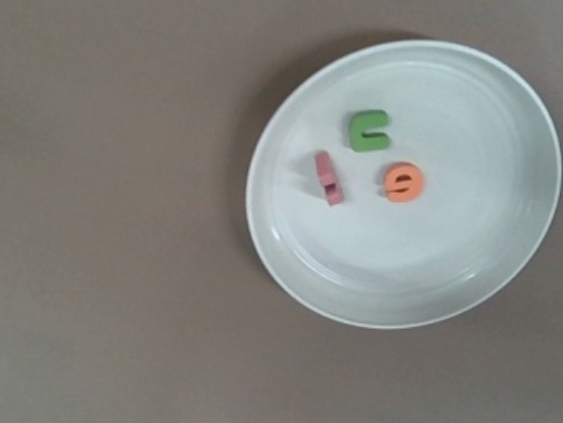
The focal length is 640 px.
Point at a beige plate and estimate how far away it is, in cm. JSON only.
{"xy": [482, 246], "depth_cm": 44.4}
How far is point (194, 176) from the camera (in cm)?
42.1
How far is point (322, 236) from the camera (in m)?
0.443
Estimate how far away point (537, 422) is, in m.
0.543
